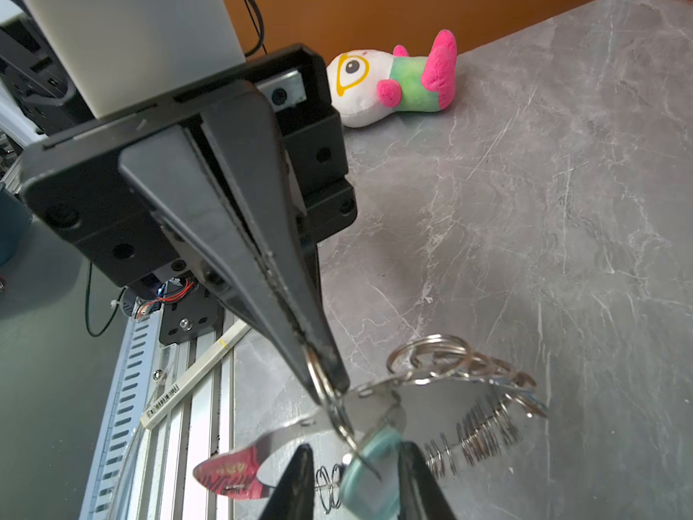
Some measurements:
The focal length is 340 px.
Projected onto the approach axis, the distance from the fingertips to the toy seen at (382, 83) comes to 423 millimetres.
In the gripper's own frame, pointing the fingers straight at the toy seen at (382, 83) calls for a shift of 29 millimetres right and 97 millimetres up.
